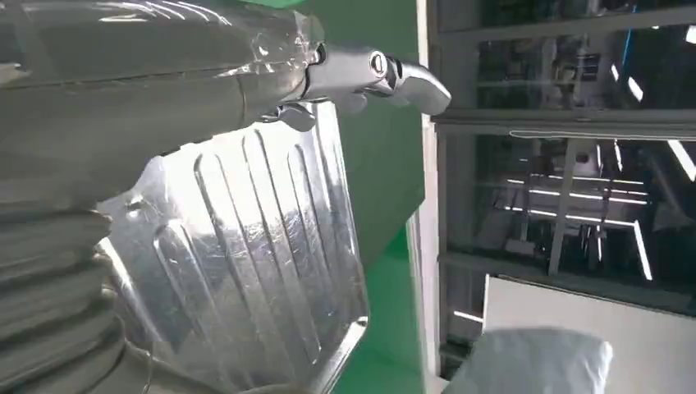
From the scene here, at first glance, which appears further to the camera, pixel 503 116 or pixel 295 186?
pixel 503 116

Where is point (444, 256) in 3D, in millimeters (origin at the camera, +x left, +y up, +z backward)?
(-778, -495, -3019)

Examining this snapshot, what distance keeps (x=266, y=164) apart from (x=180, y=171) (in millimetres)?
73

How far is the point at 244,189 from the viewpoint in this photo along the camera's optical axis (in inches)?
10.54

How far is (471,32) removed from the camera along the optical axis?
222.7cm

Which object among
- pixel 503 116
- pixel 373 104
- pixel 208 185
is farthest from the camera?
pixel 503 116

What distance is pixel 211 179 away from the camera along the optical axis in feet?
0.796

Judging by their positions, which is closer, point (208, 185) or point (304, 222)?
point (208, 185)

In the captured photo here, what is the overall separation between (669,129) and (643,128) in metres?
0.108

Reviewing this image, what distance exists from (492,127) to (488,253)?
108.0cm

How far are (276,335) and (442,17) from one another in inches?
94.79

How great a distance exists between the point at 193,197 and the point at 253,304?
0.354 ft

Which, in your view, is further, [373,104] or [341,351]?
[373,104]

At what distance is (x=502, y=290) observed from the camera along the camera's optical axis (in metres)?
2.709

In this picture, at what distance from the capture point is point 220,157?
0.246 meters

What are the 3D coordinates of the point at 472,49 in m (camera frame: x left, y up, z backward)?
(-0.789, 0.995, -2.329)

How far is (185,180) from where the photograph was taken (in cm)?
22.7

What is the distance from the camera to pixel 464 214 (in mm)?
2880

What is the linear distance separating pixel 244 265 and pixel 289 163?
92mm

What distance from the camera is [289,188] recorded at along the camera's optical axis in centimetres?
30.9

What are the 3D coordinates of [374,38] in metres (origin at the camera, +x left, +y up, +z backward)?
(-0.032, 0.245, -0.536)

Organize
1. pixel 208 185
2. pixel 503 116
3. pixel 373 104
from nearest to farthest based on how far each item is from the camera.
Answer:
1. pixel 208 185
2. pixel 373 104
3. pixel 503 116

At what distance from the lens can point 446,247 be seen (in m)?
3.032
